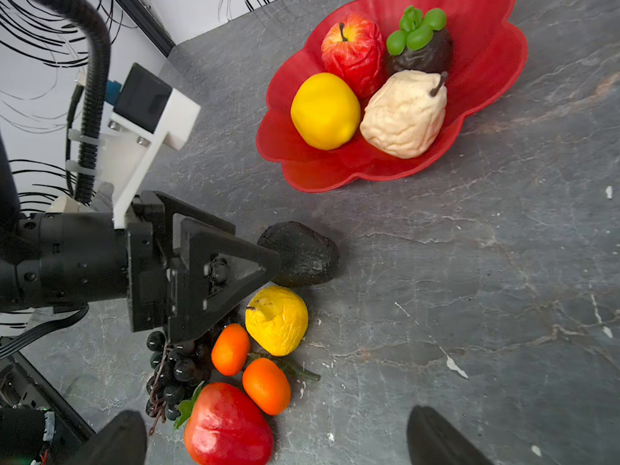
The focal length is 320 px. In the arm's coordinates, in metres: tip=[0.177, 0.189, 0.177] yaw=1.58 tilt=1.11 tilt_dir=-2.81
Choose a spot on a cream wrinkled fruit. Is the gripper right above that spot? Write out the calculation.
Cream wrinkled fruit: pixel (405, 114)
Going straight down, the gripper lands at: (408, 435)
Gap right in the picture ≈ 0.057 m
Gap up in the picture ≈ 0.198 m
Picture right, in the arm's axes = (cos(yaw), sin(yaw)) = (cos(1.58), sin(1.58)) = (-0.009, 1.000)
Picture up, in the arm's axes = (-sin(yaw), cos(yaw)) = (-1.000, -0.009)
Move = gap right × picture right + gap up × picture up = 0.057 × (-0.009, 1.000) + 0.198 × (-1.000, -0.009) = (-0.199, 0.055) m
Target = tip + move = (0.177, 0.189) + (-0.199, 0.055) = (-0.022, 0.244) m
Distance to move = √((-0.199)² + 0.055²) = 0.206 m
Lined up (within 0.02 m)? 0.206 ≥ 0.02, so no
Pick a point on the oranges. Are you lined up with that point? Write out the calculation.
Oranges: pixel (267, 385)
Going straight down, the gripper lands at: (408, 435)
Gap right in the picture ≈ -0.092 m
Gap up in the picture ≈ 0.034 m
Picture right, in the arm's axes = (cos(yaw), sin(yaw)) = (cos(1.58), sin(1.58)) = (-0.009, 1.000)
Picture up, in the arm's axes = (-sin(yaw), cos(yaw)) = (-1.000, -0.009)
Move = gap right × picture right + gap up × picture up = -0.092 × (-0.009, 1.000) + 0.034 × (-1.000, -0.009) = (-0.033, -0.092) m
Target = tip + move = (0.177, 0.189) + (-0.033, -0.092) = (0.144, 0.097) m
Distance to move = √((-0.033)² + (-0.092)²) = 0.098 m
Lined up (within 0.02 m)? 0.098 ≥ 0.02, so no
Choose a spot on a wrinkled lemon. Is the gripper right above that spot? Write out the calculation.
Wrinkled lemon: pixel (276, 321)
Going straight down, the gripper lands at: (408, 435)
Gap right in the picture ≈ -0.077 m
Gap up in the picture ≈ 0.077 m
Picture right, in the arm's axes = (cos(yaw), sin(yaw)) = (cos(1.58), sin(1.58)) = (-0.009, 1.000)
Picture up, in the arm's axes = (-sin(yaw), cos(yaw)) = (-1.000, -0.009)
Move = gap right × picture right + gap up × picture up = -0.077 × (-0.009, 1.000) + 0.077 × (-1.000, -0.009) = (-0.076, -0.078) m
Target = tip + move = (0.177, 0.189) + (-0.076, -0.078) = (0.101, 0.111) m
Distance to move = √((-0.076)² + (-0.078)²) = 0.109 m
Lined up (within 0.02 m)? 0.109 ≥ 0.02, so no
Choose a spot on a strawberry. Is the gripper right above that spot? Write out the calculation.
Strawberry: pixel (229, 428)
Going straight down, the gripper lands at: (408, 435)
Gap right in the picture ≈ -0.124 m
Gap up in the picture ≈ 0.006 m
Picture right, in the arm's axes = (cos(yaw), sin(yaw)) = (cos(1.58), sin(1.58)) = (-0.009, 1.000)
Picture up, in the arm's axes = (-sin(yaw), cos(yaw)) = (-1.000, -0.009)
Move = gap right × picture right + gap up × picture up = -0.124 × (-0.009, 1.000) + 0.006 × (-1.000, -0.009) = (-0.005, -0.124) m
Target = tip + move = (0.177, 0.189) + (-0.005, -0.124) = (0.172, 0.065) m
Distance to move = √((-0.005)² + (-0.124)²) = 0.124 m
Lined up (within 0.02 m)? 0.124 ≥ 0.02, so no
